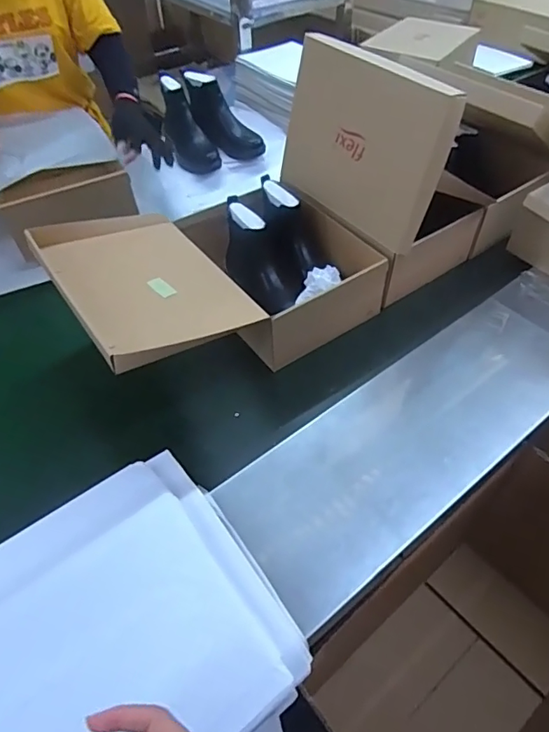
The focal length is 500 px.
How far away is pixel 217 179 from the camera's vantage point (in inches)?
51.14

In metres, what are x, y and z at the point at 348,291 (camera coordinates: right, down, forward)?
(0.132, -0.131, 0.870)

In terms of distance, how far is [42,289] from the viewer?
41.59 inches

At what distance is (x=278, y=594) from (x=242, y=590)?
45mm

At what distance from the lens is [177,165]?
1.25m

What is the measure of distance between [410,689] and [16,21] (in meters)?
1.75

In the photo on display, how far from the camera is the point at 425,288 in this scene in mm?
1038

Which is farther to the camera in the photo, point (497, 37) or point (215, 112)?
point (497, 37)

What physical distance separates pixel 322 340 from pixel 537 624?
93.5 cm

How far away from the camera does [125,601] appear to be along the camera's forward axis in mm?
595

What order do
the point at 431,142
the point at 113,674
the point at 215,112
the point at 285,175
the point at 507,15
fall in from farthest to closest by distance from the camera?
the point at 507,15
the point at 215,112
the point at 285,175
the point at 431,142
the point at 113,674

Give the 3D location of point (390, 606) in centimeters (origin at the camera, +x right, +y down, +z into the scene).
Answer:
(29.6, 61.3, 124.5)

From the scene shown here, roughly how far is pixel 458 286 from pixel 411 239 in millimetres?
231

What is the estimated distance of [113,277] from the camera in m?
0.80

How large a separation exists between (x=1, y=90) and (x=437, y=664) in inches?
67.58

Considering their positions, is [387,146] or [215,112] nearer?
[387,146]

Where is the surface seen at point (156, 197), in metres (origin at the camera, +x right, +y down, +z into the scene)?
(-0.256, -0.369, 1.106)

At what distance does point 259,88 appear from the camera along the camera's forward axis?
1480 millimetres

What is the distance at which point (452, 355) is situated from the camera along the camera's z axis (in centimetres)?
86.2

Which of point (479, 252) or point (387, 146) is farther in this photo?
point (479, 252)

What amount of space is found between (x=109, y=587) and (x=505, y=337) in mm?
754

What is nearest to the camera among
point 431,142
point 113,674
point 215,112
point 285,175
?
point 113,674

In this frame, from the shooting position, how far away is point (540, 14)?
5.823 feet
